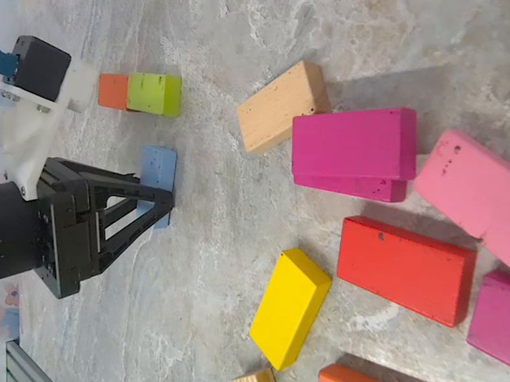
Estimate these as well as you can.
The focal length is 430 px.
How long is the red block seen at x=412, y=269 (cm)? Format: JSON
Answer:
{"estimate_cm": 6.2}
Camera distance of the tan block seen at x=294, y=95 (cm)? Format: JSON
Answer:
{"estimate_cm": 24.0}
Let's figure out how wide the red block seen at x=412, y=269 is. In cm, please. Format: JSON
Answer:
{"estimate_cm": 3.2}
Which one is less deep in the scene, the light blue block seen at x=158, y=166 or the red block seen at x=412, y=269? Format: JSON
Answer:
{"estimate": "red block"}
